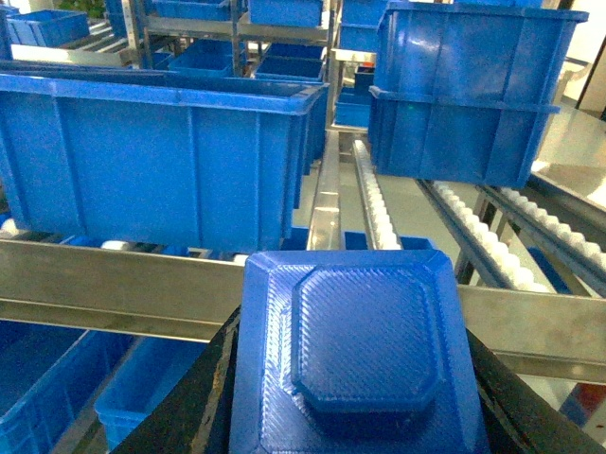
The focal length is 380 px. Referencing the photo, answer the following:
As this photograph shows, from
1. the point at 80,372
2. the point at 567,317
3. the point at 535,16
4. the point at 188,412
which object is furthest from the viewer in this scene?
the point at 80,372

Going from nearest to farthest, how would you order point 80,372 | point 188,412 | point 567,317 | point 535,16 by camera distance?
point 188,412, point 567,317, point 535,16, point 80,372

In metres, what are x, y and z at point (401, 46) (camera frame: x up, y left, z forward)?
(0.364, -0.171, 0.730)

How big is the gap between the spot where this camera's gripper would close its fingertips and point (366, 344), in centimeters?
3.5

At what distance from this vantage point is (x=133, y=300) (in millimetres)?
386

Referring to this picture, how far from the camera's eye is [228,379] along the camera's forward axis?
7.0 centimetres

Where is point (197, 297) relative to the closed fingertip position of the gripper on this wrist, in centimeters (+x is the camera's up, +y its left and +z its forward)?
(-3.8, 12.1, 27.7)

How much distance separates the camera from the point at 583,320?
0.36 metres

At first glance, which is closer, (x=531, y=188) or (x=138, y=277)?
(x=138, y=277)

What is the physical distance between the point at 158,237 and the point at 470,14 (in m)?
0.67

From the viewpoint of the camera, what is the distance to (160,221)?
413mm

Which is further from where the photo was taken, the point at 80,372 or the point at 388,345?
the point at 80,372

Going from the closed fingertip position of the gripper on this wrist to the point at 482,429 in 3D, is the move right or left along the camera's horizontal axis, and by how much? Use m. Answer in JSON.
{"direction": "right", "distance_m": 0.022}

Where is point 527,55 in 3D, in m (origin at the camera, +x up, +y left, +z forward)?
(0.334, -0.398, 0.701)

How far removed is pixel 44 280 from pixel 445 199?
0.63 meters

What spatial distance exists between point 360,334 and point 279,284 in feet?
0.06

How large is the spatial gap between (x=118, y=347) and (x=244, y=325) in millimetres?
1062

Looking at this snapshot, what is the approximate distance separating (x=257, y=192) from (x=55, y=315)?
24.9 centimetres

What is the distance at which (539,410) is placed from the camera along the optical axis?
64 mm

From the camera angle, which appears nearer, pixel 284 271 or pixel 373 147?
pixel 284 271

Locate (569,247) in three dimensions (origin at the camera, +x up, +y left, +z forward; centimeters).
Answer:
(-1.7, -38.7, 57.1)

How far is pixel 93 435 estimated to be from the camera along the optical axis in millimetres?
759

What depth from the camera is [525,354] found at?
382 mm

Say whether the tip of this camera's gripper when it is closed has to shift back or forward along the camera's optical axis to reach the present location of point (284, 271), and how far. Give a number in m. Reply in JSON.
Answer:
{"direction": "back", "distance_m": 0.027}

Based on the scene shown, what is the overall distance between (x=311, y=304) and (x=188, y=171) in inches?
13.88

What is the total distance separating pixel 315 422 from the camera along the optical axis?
0.06m

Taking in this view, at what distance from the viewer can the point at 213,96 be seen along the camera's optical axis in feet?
1.14
